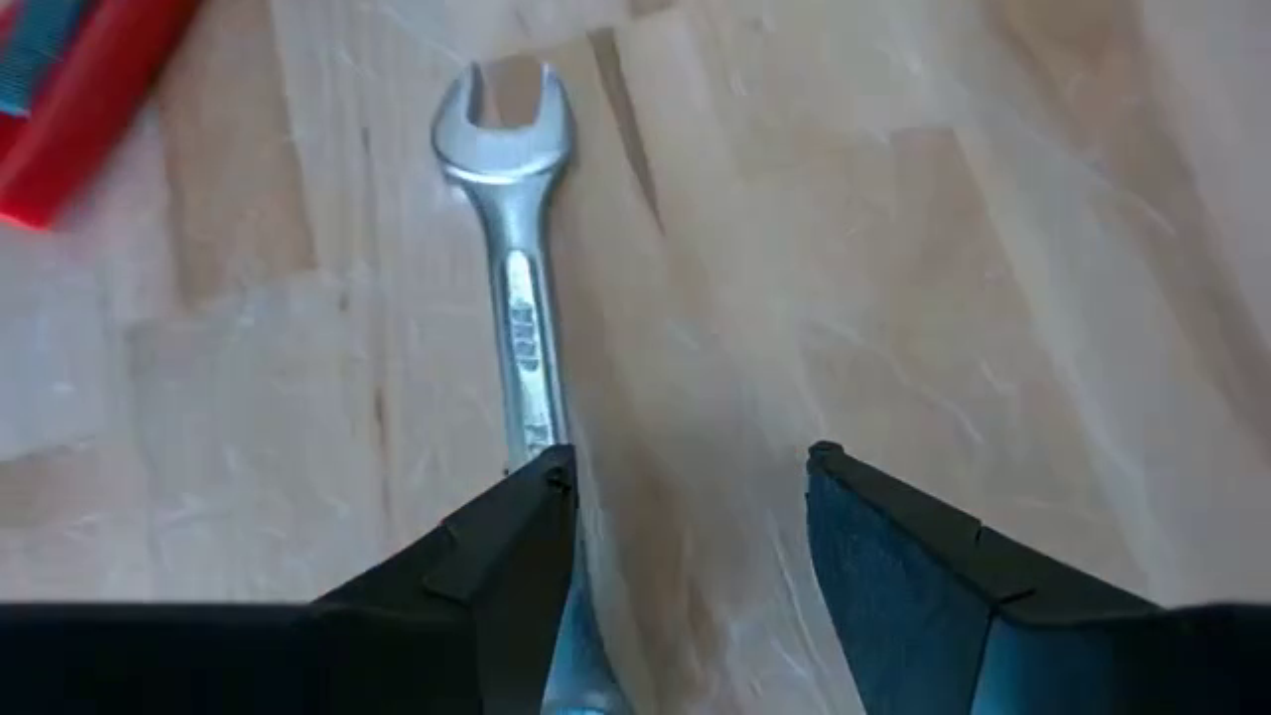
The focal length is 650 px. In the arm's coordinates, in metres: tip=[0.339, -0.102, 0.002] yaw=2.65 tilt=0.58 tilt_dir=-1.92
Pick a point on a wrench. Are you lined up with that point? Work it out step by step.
Wrench: at (505, 161)
Where the gripper would land: (699, 477)
Gap right in the image ≈ -0.038 m
Gap up in the image ≈ 0.063 m
Image right, in the arm's axes = (cos(yaw), sin(yaw)) = (cos(2.65), sin(2.65)) = (-0.882, 0.472)
Image up, in the arm's axes = (-sin(yaw), cos(yaw)) = (-0.472, -0.882)
Move = gap right × image right + gap up × image up = -0.038 × (-0.882, 0.472) + 0.063 × (-0.472, -0.882) = (0.004, -0.074) m
Target = tip + move = (0.339, -0.102) + (0.004, -0.074) = (0.343, -0.176) m
Distance to move = √(0.004² + (-0.074)²) = 0.074 m
Lined up (within 0.02 m)? 0.074 ≥ 0.02, so no
